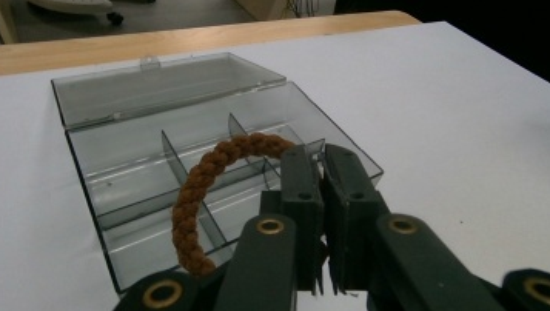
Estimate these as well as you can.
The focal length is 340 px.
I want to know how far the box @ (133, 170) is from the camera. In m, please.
0.255
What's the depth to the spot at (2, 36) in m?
1.165
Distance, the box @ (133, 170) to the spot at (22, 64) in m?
0.220
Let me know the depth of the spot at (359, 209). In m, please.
0.078
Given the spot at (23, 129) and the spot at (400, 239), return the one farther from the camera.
spot at (23, 129)
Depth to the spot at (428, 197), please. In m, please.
0.291
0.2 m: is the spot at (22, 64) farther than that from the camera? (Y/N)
Y
